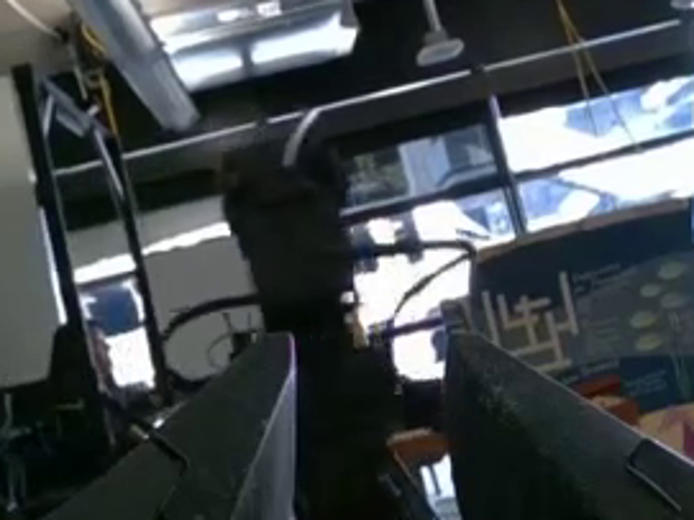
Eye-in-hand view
the spot at pixel 334,518 camera range: 0.5 m
the spot at pixel 124,21 observed depth: 2.9 m
depth to the spot at pixel 183,267: 3.8 m
viewer distance to the spot at pixel 531,29: 4.2 m
sensor-to-spot at pixel 431,172 distance: 4.2 m
